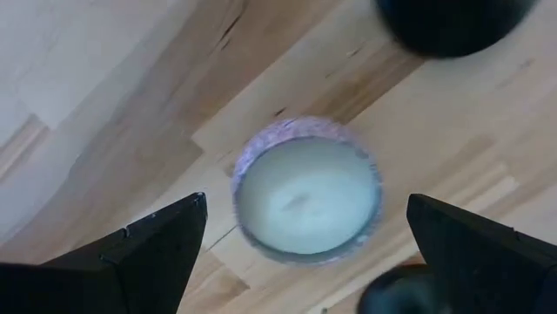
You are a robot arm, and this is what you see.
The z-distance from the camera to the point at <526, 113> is 137 mm.
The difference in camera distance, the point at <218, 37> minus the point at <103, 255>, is 61 mm.
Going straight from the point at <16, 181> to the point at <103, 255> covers 125 mm.
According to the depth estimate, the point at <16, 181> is 141 mm from the camera.
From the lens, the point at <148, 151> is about 138 mm away.
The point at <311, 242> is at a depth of 123 mm.
